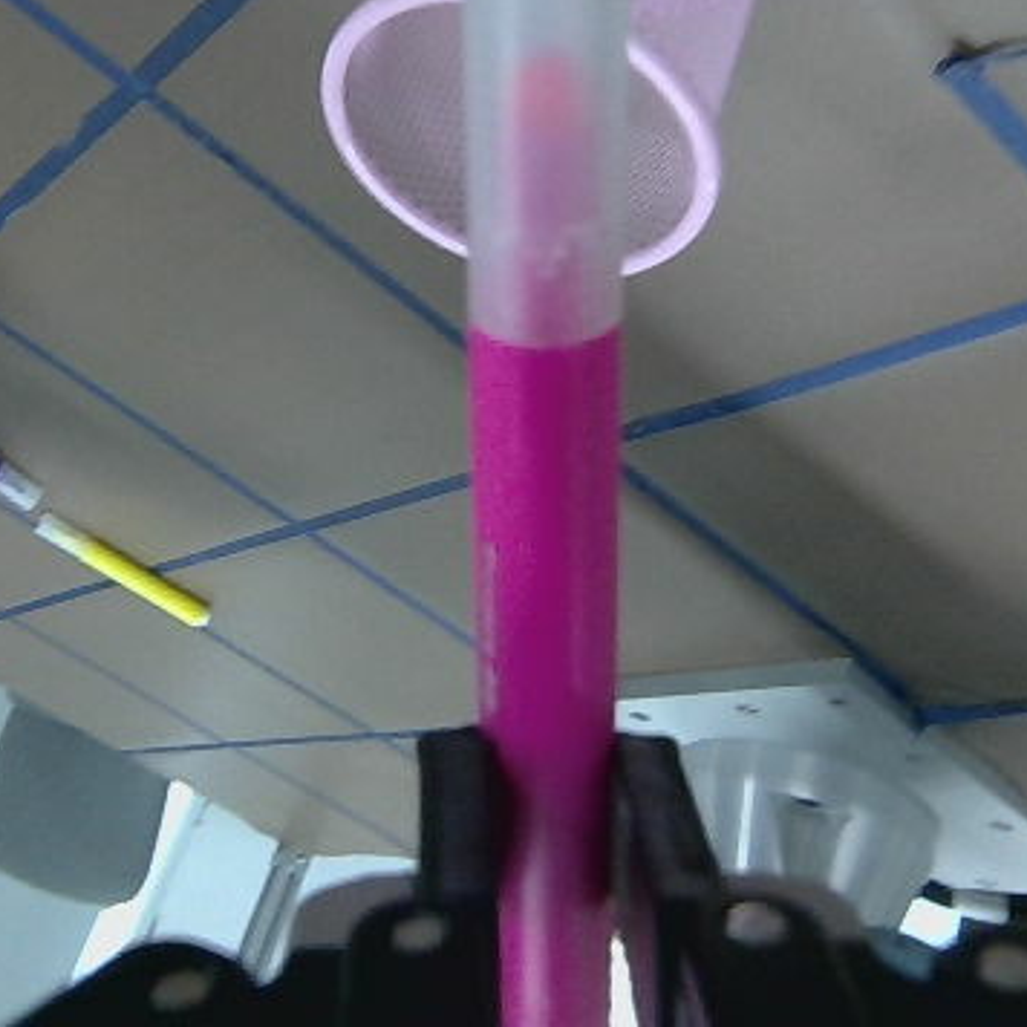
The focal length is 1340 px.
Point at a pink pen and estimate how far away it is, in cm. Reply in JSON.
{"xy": [543, 18], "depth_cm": 12.3}
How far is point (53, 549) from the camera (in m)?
0.94
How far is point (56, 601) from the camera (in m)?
1.04
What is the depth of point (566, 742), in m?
0.14
